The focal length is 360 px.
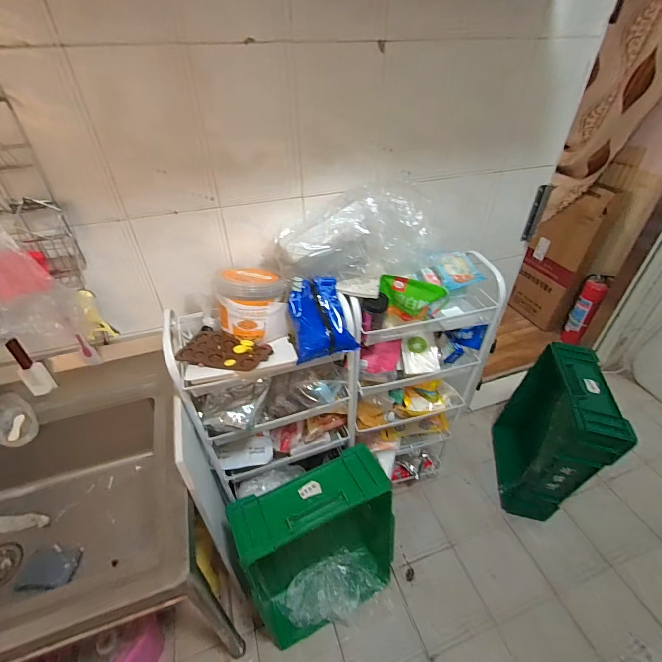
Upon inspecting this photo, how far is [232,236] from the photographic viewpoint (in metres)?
0.888

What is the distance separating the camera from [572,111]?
38.08 inches

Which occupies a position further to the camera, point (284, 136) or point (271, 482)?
point (271, 482)

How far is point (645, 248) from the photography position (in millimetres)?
1632

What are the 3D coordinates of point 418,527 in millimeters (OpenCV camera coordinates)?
(336, 756, 1380)

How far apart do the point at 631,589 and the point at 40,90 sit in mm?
2076

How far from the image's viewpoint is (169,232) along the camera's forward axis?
2.753 feet

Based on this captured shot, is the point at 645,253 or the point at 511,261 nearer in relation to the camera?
the point at 511,261

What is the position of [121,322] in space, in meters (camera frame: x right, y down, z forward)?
(-0.530, -0.022, 0.905)

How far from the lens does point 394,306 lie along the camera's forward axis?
90.6 cm

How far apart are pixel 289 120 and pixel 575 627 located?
1.673 metres

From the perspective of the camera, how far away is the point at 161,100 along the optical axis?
2.286 ft

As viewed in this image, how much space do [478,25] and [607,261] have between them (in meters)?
1.436

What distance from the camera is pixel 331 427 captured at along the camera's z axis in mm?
1106

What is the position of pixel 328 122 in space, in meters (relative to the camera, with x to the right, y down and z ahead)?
(-0.005, -0.481, 0.826)

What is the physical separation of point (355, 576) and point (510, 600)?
1.685 ft

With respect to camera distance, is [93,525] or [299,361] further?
[93,525]

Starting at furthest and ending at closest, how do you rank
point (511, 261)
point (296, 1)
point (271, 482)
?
point (511, 261) → point (271, 482) → point (296, 1)

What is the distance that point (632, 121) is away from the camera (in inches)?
62.87

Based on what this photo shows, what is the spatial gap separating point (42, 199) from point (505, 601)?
1.690 meters

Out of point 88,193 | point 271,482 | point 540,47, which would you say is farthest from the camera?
point 271,482

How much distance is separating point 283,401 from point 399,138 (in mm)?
741

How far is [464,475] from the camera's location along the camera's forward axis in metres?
1.498
